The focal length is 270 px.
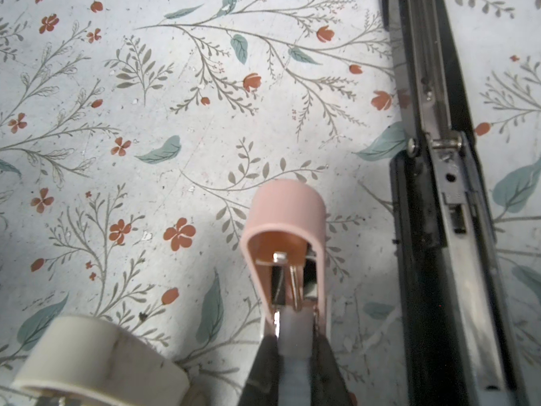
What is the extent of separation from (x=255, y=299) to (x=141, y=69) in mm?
158

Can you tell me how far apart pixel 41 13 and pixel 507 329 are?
341mm

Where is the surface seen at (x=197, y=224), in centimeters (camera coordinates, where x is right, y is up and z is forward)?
(-3.9, -1.1, 14.9)

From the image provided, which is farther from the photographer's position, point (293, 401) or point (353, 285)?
point (353, 285)

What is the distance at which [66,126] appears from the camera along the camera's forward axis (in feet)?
0.617

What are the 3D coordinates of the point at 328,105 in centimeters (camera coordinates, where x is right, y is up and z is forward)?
(3.3, 5.2, 15.0)

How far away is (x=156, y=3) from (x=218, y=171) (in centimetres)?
13.7

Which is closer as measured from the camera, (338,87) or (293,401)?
(293,401)

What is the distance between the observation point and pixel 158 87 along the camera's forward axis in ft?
0.590

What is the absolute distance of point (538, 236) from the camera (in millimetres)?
111

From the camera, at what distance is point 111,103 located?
185mm

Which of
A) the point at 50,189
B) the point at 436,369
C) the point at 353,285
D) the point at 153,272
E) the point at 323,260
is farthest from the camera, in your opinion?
the point at 50,189

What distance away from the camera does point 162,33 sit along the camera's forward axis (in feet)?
0.628

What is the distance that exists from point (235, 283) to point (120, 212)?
0.258 feet

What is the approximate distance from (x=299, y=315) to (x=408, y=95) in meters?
0.099

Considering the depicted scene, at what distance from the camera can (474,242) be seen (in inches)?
3.65

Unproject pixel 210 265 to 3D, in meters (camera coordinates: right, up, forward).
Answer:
(-0.030, -0.030, 0.142)

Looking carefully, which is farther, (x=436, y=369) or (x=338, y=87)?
(x=338, y=87)

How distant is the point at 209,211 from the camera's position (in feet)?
0.492

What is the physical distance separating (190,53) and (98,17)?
0.086m

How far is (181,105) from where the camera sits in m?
0.172

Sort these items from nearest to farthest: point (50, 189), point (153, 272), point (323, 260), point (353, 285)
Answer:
1. point (323, 260)
2. point (353, 285)
3. point (153, 272)
4. point (50, 189)

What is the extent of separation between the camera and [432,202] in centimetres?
9.7
